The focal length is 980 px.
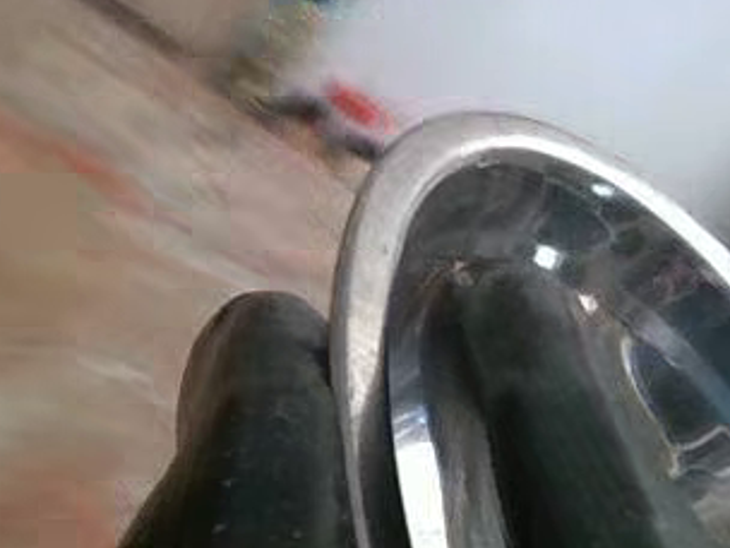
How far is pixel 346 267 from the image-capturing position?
0.097 m

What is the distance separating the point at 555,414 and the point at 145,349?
0.367 meters

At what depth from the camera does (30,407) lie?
13.10 inches

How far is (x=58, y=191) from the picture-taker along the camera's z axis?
500 millimetres

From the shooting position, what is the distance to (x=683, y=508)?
6.6 centimetres

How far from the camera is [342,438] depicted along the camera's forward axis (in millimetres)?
78

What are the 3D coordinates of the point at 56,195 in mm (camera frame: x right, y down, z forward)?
(-160, -41, 494)

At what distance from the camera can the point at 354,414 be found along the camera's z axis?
0.081 meters

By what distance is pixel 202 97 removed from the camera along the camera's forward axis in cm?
85.4

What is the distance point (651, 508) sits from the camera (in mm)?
63

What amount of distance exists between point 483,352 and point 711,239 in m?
0.108

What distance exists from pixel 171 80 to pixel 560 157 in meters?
0.719

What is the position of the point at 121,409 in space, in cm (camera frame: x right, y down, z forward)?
(-9.4, 5.2, 36.8)

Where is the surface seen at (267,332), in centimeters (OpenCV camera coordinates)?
(-0.9, 0.5, 8.8)

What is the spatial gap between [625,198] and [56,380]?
254 mm

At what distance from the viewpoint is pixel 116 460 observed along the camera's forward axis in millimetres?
339
